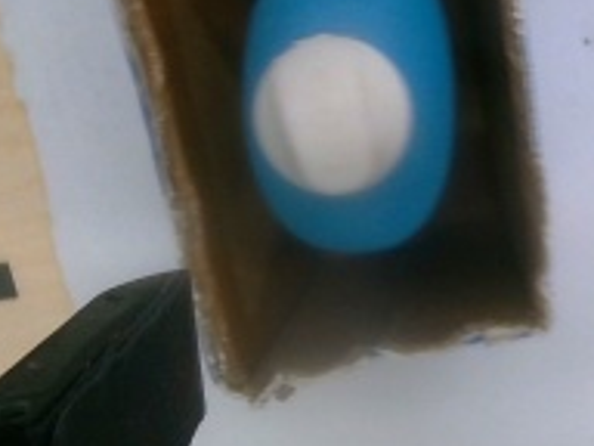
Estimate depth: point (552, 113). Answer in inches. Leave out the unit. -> 12.4
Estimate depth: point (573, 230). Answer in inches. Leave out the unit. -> 12.7
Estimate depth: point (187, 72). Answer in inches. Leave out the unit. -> 8.0
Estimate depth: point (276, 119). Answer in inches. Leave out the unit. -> 5.5
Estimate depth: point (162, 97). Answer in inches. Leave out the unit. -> 7.2
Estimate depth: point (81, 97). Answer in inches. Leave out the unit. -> 14.5
